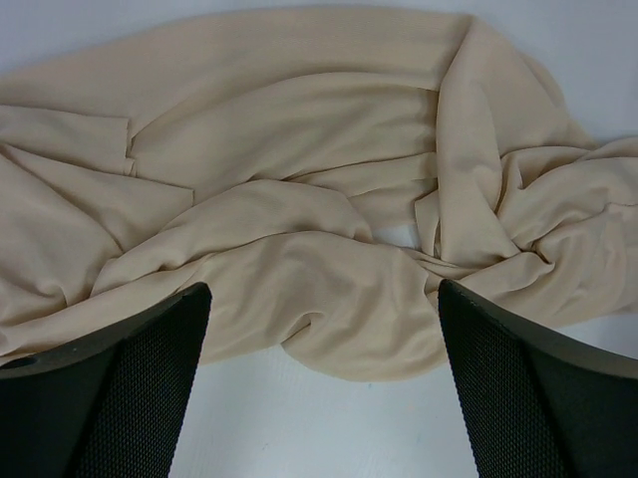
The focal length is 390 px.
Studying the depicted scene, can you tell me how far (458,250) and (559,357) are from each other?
9.56 inches

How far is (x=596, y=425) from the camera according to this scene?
6.2 cm

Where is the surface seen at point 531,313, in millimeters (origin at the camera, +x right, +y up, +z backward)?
(178, -62, -333)

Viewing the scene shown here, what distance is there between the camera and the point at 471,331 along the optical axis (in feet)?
0.38

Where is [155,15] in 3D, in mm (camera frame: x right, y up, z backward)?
(-102, 135, -231)

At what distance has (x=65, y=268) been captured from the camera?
0.709ft

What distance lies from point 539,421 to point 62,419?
90 mm

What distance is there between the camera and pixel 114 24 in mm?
227

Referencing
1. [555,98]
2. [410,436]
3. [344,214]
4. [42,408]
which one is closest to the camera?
[42,408]

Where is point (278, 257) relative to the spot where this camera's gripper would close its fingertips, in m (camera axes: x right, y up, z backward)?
(-0.030, 0.007, -0.118)

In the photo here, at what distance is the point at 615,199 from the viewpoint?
34.3 cm

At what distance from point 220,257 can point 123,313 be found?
67 mm

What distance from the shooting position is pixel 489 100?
29.7 cm

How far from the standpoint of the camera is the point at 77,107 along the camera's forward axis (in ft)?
0.76

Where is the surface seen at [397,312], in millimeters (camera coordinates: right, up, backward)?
(55, -55, -298)

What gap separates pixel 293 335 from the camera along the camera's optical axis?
0.947 ft

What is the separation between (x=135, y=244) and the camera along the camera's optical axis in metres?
0.24

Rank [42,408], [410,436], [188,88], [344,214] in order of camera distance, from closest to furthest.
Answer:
1. [42,408]
2. [188,88]
3. [344,214]
4. [410,436]

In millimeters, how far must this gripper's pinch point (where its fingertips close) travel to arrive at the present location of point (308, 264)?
120

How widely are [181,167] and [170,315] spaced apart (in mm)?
160

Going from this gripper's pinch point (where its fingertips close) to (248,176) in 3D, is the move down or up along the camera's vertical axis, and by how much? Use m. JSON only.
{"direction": "up", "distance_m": 0.061}

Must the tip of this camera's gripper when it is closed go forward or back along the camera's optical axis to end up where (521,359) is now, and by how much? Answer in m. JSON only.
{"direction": "back", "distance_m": 0.064}

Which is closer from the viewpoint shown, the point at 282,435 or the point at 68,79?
the point at 68,79

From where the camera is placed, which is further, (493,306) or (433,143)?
(433,143)

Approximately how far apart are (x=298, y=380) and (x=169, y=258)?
0.14 m
